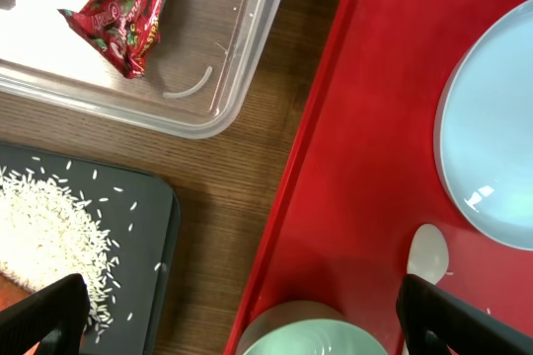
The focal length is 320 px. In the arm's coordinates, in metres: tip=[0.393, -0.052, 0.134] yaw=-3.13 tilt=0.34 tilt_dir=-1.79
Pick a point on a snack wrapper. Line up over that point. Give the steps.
Snack wrapper: pixel (116, 24)
Spot straight below the gripper: (228, 199)
Gap right in the picture ≈ -0.067 m
Gap up in the picture ≈ 0.111 m
Picture right, in the arm's axes = (cos(yaw), sin(yaw)) = (cos(-3.13), sin(-3.13)) = (-1.000, -0.012)
Picture up, in the arm's axes = (-sin(yaw), cos(yaw)) = (0.012, -1.000)
Move = gap right × picture right + gap up × picture up = -0.067 × (-1.000, -0.012) + 0.111 × (0.012, -1.000) = (0.068, -0.110) m
New position = tip + move = (0.393, -0.052) + (0.068, -0.110) = (0.461, -0.162) m
Distance to move = √(0.068² + (-0.110)²) = 0.129 m
Lined up to begin with (within 0.02 m)? 0.129 ≥ 0.02, so no
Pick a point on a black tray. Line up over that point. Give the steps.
Black tray: pixel (147, 249)
Spot straight below the gripper: (228, 199)
Gap right in the picture ≈ -0.059 m
Gap up in the picture ≈ -0.037 m
Picture right, in the arm's axes = (cos(yaw), sin(yaw)) = (cos(-3.13), sin(-3.13)) = (-1.000, -0.012)
Picture up, in the arm's axes = (-sin(yaw), cos(yaw)) = (0.012, -1.000)
Move = gap right × picture right + gap up × picture up = -0.059 × (-1.000, -0.012) + (-0.037) × (0.012, -1.000) = (0.059, 0.038) m
New position = tip + move = (0.393, -0.052) + (0.059, 0.038) = (0.452, -0.014) m
Distance to move = √(0.059² + 0.038²) = 0.070 m
Lined up to begin with (within 0.02 m)? 0.070 ≥ 0.02, so no
